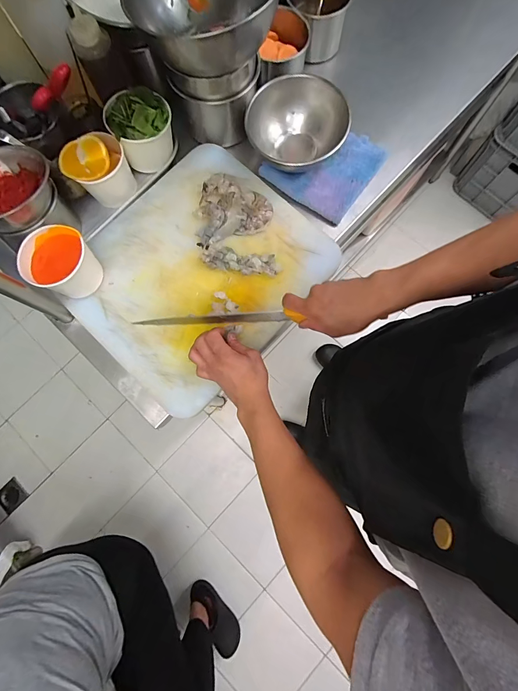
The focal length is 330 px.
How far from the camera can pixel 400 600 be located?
213 millimetres

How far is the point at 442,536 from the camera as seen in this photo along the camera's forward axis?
0.189 metres

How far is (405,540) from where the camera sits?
220 millimetres

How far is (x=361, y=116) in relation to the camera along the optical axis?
115.0 centimetres

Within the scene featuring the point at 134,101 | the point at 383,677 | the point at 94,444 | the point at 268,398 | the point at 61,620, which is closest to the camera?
the point at 383,677

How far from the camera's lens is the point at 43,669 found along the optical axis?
602 millimetres

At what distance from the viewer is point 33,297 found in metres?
0.472

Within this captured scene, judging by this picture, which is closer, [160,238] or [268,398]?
[268,398]

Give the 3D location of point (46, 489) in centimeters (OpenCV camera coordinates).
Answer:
(-80.8, 54.6, 124.2)

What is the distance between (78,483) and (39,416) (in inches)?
12.66

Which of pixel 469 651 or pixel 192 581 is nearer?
pixel 469 651

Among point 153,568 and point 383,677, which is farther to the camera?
point 153,568

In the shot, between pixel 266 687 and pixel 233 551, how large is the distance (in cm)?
43.4

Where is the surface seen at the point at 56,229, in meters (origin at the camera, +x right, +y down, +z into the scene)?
(-0.302, -0.174, 0.488)

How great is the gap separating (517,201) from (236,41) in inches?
52.36

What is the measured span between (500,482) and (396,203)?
131.4 cm

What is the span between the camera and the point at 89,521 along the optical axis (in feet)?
3.958

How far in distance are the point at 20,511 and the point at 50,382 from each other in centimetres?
48.4

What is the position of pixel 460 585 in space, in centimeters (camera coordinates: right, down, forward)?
(10.5, 12.5, 17.0)

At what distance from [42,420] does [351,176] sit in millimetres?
1416

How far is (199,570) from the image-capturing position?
1.198m

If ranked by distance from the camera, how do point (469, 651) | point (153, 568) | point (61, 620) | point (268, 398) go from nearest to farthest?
point (469, 651) → point (268, 398) → point (61, 620) → point (153, 568)

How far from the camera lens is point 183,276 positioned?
0.543m
